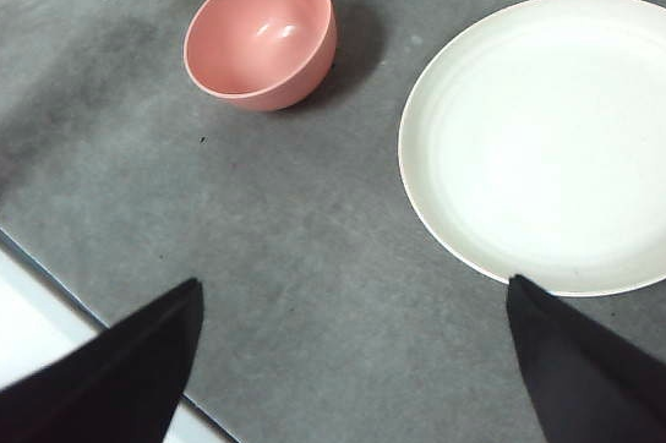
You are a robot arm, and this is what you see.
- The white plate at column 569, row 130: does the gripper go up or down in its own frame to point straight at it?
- Move the gripper down.
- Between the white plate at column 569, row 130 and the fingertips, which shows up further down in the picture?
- In the picture, the fingertips appear further down.
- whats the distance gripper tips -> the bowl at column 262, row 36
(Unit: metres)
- Close to 0.371 m.
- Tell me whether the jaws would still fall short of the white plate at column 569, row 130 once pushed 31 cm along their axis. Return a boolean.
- False
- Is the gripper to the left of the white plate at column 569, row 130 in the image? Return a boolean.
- True
